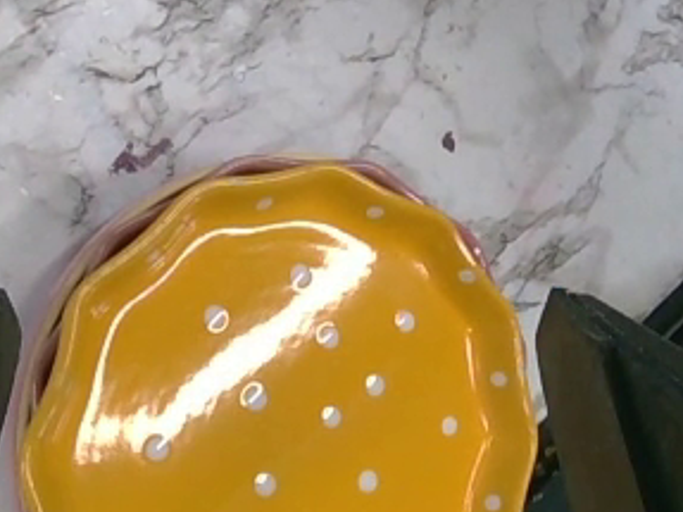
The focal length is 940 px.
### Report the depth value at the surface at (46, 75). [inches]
~13.3 in.

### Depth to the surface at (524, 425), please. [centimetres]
~37.1 cm.

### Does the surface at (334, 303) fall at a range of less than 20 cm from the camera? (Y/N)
N.

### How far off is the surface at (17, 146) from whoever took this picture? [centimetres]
~33.2 cm.

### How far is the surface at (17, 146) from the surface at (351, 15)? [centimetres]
~15.4 cm.

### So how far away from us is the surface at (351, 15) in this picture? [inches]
~15.8 in.

